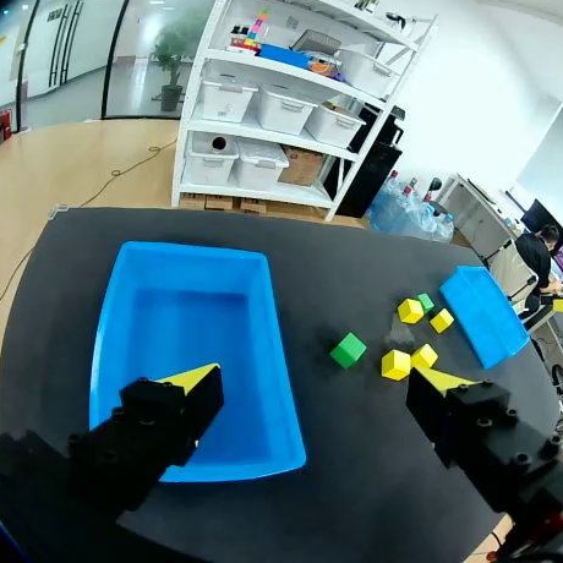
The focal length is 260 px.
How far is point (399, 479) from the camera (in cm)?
23.1
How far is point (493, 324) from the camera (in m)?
0.412
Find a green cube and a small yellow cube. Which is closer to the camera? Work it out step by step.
Green cube: at (349, 349), depth ≈ 30.5 cm
Small yellow cube: at (442, 321), depth ≈ 42.8 cm
Depths: 30.5 < 42.8
Closer: green cube
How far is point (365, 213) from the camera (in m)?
2.086
